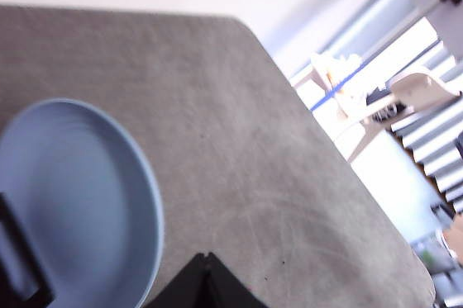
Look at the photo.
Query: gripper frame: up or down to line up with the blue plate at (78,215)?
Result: down
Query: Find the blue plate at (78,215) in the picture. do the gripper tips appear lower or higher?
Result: lower
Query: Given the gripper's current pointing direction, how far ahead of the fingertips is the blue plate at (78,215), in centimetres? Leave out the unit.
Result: 21.4
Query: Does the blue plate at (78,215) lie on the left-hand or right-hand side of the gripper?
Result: left
